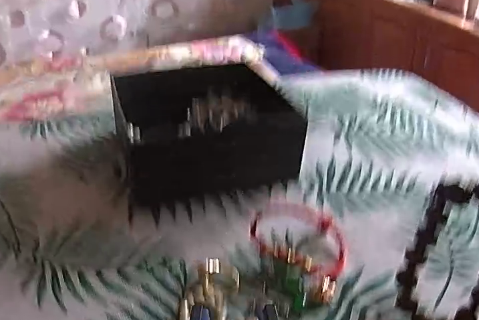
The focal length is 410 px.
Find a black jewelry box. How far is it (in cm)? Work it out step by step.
Pixel: (255, 150)
Edges: (121, 143), (305, 118)
Span in pixels = sqrt((305 - 121)^2 + (143 - 118)^2) = 186 px
Real span: about 12.6 cm
Depth = focal length * real span / span in pixels = 410 * 12.6 / 186 = 27.8 cm
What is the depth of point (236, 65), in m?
0.366
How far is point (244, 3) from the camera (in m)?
2.089
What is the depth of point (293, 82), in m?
0.476
